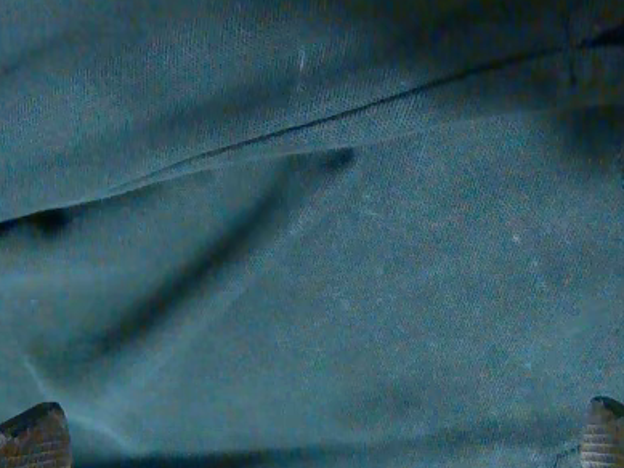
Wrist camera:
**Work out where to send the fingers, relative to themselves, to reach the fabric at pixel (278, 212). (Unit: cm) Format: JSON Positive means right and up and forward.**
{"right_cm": -1.3, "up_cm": 1.6, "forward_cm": 7.8}

